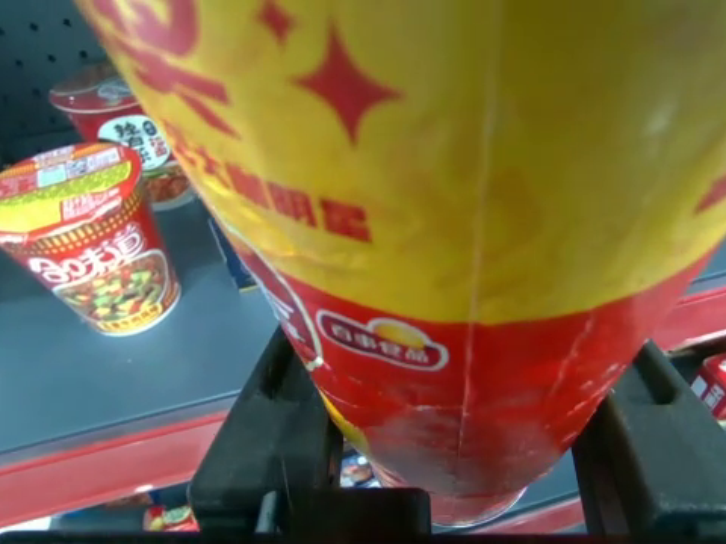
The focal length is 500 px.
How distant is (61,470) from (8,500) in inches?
1.42

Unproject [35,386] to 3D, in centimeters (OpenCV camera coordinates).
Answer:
(-20.9, 7.3, 33.4)

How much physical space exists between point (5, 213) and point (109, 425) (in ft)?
0.436

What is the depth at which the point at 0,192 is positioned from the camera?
305mm

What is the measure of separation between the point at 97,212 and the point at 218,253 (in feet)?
0.420

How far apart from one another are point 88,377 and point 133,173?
0.136 meters

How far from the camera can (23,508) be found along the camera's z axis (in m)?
0.316

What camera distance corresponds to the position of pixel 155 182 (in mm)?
424

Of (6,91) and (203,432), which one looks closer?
(203,432)

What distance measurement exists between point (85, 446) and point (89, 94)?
251 millimetres

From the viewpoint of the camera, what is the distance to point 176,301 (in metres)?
0.370

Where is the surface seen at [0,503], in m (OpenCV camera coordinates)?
(-0.215, 0.139, 0.312)

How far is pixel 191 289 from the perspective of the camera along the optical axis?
38.0 cm

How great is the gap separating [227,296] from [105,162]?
0.381 ft

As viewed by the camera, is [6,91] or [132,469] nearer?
[132,469]

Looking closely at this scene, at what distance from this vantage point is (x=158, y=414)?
30.8 cm

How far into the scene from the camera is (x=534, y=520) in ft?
1.979

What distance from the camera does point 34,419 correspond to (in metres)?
0.316

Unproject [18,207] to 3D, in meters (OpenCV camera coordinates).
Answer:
(-0.191, -0.036, 0.292)

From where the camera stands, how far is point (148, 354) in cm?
34.1
